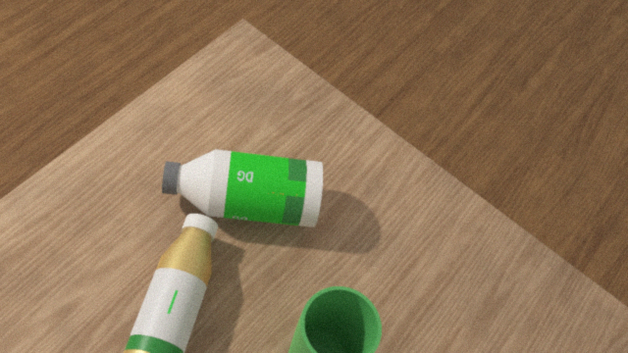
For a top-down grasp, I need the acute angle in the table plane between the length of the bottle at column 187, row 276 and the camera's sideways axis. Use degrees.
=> 77
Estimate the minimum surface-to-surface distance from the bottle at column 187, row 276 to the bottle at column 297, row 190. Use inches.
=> 0.3
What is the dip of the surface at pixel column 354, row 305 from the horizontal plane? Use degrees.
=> 89
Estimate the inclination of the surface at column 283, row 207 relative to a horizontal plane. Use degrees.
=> 59
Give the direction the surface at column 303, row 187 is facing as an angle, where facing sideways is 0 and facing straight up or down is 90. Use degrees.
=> 69
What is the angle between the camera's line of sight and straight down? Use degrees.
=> 32
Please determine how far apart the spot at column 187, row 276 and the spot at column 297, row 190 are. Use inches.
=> 4.8
